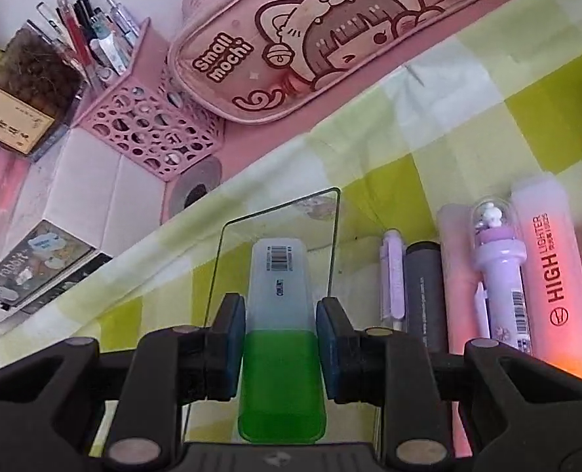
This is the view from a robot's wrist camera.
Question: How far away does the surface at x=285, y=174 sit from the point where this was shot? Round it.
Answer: 29 cm

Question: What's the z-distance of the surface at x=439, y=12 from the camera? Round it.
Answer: 26 cm

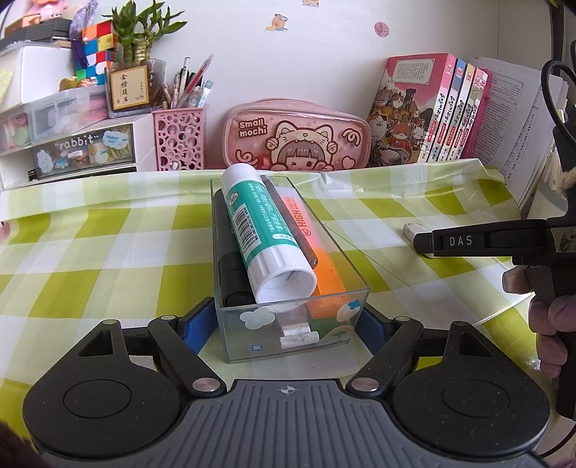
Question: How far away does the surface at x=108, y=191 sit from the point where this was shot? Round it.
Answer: 24 cm

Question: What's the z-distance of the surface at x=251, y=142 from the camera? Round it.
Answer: 35 cm

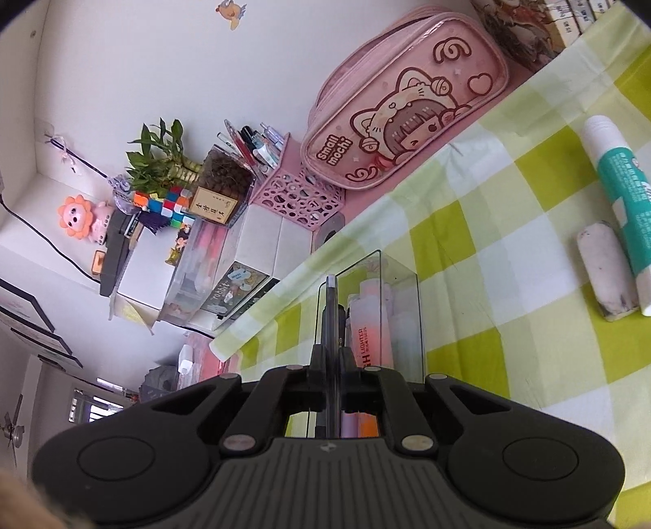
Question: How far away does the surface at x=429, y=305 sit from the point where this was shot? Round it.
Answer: 21 cm

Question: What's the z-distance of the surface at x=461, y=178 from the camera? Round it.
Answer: 22 cm

